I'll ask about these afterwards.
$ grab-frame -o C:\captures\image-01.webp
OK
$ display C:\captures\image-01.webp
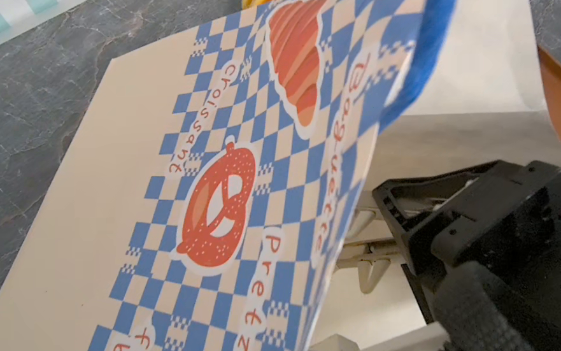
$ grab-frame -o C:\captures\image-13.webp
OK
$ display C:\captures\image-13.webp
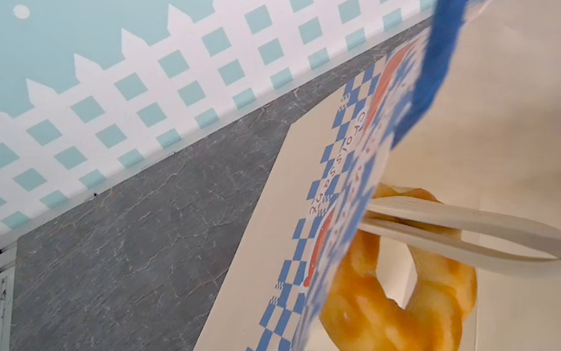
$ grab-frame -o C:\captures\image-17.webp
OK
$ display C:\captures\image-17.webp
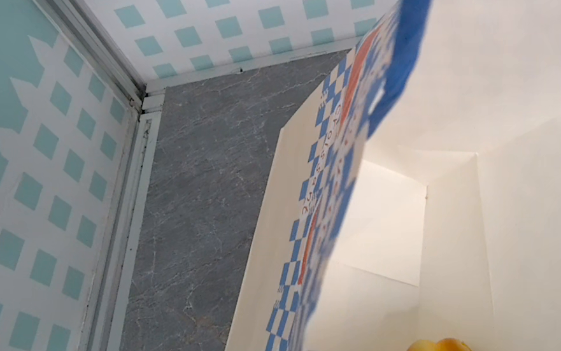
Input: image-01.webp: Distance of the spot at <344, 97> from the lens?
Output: 11.7cm.
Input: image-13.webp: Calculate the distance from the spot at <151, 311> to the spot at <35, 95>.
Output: 27.0cm.
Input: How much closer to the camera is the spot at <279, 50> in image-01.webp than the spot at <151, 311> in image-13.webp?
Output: 30.5cm.
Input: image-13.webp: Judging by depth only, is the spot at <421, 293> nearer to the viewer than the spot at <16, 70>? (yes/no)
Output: Yes.
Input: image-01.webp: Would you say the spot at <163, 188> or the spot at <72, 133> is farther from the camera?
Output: The spot at <72, 133>.
